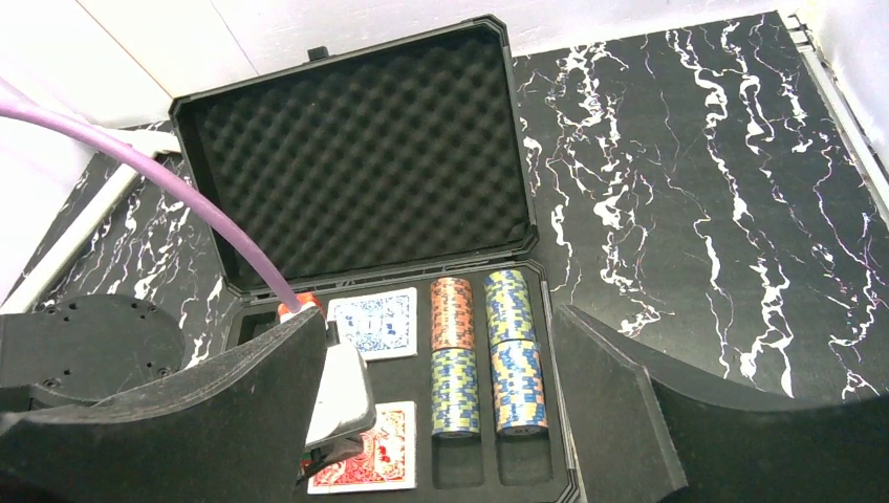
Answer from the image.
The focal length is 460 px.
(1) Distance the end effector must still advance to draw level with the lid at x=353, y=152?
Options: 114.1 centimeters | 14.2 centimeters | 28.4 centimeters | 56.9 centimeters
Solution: 28.4 centimeters
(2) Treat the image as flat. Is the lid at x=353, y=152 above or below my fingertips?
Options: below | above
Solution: above
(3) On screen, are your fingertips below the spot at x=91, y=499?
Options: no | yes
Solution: no
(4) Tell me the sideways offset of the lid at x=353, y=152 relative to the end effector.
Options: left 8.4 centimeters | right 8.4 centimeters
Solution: left 8.4 centimeters
